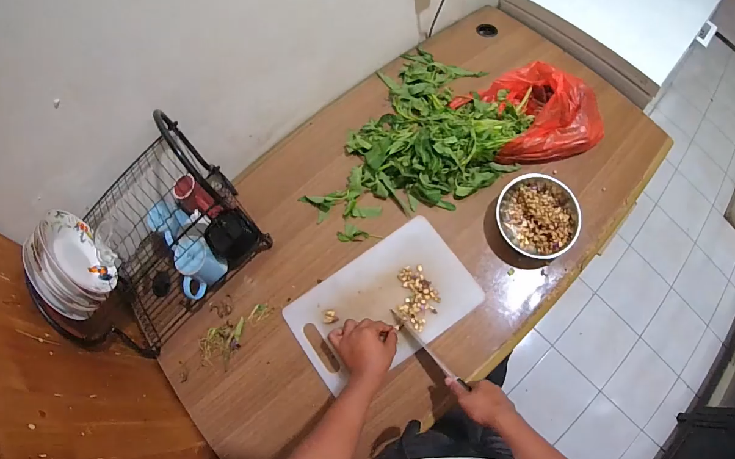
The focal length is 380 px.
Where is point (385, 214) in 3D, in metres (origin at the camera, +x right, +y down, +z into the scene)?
(0.038, -0.033, 0.819)

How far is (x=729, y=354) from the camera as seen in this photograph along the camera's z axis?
0.975m

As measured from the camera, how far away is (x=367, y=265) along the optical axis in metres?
0.780

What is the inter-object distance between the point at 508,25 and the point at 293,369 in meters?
1.110

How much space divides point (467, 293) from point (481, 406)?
0.255m

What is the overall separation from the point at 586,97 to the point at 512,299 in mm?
533

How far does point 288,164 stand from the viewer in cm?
90.3

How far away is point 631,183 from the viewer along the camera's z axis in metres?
0.741

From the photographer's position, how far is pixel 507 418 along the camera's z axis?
49.7 cm

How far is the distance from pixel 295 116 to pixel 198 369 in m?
0.652

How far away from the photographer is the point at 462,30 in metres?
1.005

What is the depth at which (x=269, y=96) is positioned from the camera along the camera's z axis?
820 millimetres

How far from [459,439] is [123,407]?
65.7cm

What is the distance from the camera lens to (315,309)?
2.503ft

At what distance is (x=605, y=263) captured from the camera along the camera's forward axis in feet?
4.451

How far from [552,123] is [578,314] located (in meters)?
0.931

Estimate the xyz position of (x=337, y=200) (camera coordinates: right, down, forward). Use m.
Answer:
(-0.067, -0.064, 0.840)

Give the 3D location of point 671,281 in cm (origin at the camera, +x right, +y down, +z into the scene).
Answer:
(134.2, 25.2, 125.6)
